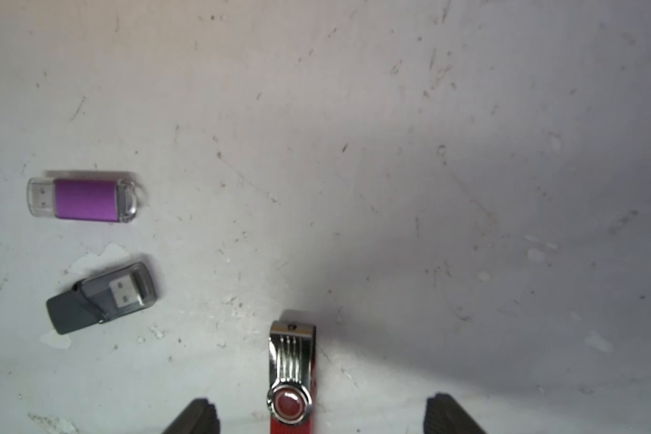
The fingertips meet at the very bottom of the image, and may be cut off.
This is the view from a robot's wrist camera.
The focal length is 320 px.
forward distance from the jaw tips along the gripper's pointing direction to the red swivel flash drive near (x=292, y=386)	2.7 cm
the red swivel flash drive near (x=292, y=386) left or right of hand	Left
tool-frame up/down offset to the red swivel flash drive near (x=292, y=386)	Down 2.2 cm
